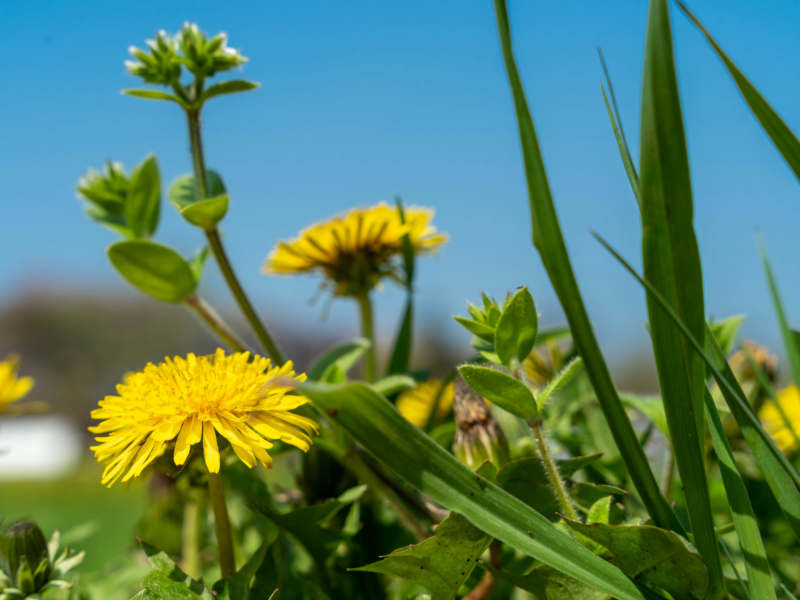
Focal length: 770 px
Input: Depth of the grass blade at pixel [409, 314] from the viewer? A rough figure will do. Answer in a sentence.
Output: The grass blade at pixel [409, 314] sits about 19 cm away.
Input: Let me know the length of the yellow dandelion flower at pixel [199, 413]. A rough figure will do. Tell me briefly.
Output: Approximately 3 cm.
